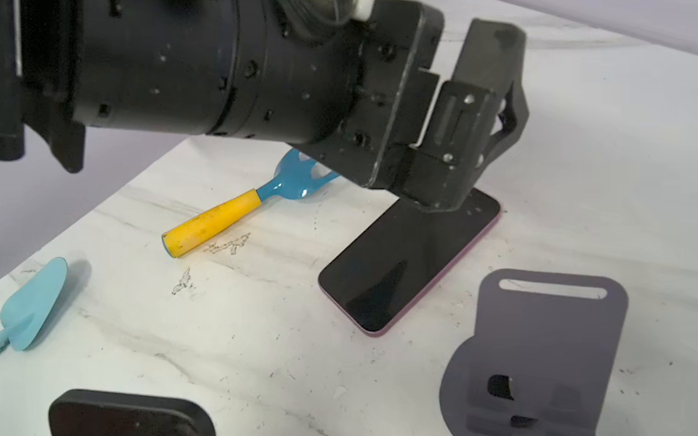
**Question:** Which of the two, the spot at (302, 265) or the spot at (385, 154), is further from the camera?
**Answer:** The spot at (302, 265).

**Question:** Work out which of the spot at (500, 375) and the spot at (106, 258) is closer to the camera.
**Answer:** The spot at (500, 375).

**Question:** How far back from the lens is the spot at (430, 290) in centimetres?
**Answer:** 33.6 cm.

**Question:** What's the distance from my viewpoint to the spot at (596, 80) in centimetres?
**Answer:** 43.9 cm.

